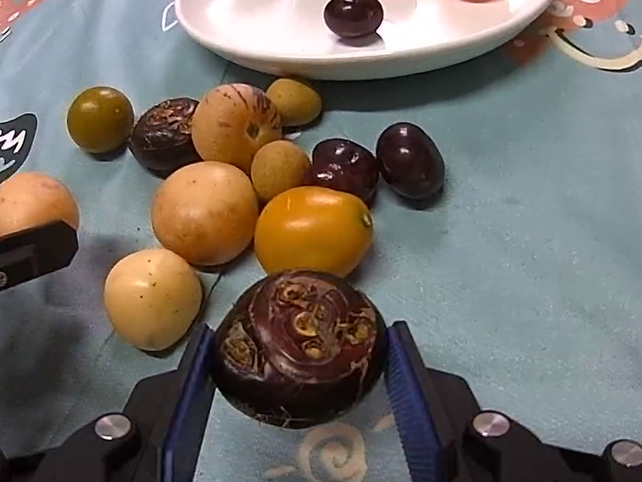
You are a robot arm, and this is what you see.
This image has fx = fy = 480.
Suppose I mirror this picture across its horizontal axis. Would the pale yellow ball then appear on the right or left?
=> Left
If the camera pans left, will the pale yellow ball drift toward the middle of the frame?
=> Yes
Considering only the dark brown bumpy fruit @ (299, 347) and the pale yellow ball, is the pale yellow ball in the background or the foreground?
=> The background
